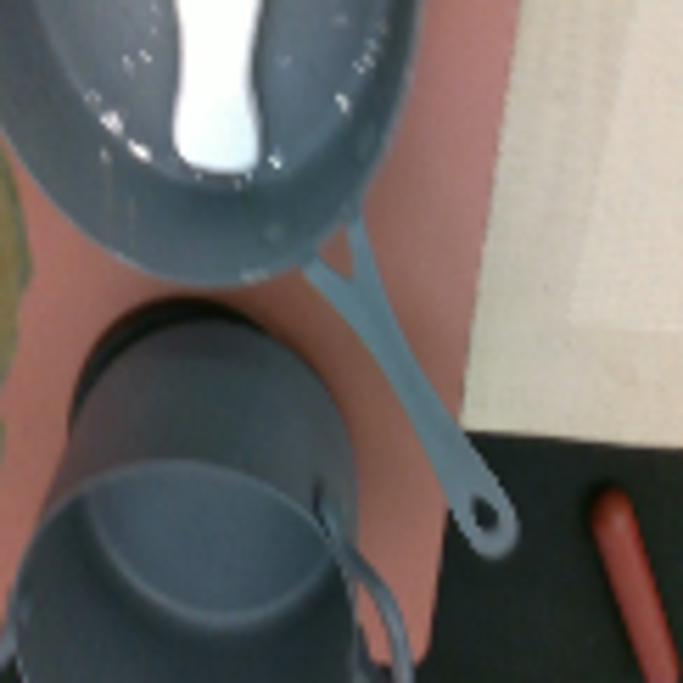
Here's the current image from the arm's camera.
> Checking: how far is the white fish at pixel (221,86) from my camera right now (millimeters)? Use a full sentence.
In this image, the depth of the white fish at pixel (221,86) is roughly 214mm.
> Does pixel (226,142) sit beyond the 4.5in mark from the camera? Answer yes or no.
Yes
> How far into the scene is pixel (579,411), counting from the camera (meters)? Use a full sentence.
The range from the camera to pixel (579,411) is 0.332m.
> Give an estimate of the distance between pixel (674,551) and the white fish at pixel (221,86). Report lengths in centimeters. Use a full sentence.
Measured in 3D, the distance from pixel (674,551) to the white fish at pixel (221,86) is 30.7cm.
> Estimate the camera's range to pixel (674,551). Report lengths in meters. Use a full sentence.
The distance between the lens and pixel (674,551) is 0.374m.
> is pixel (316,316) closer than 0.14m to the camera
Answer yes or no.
No
